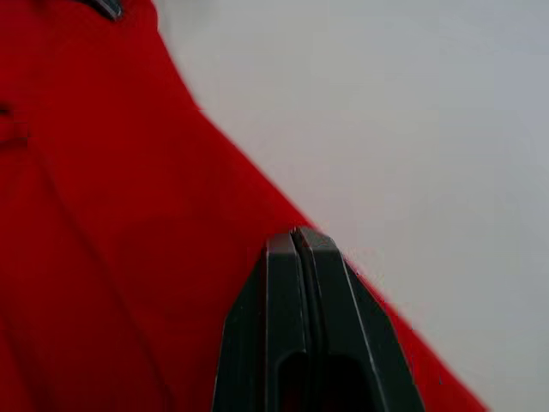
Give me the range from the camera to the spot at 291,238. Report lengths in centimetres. Approximately 8 cm
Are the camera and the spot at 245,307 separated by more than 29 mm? Yes
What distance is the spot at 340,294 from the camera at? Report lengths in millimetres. Approximately 63 mm
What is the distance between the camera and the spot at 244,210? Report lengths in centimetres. Approximately 11 cm
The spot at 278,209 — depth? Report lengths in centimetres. Approximately 11 cm
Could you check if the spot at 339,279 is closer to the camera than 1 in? No
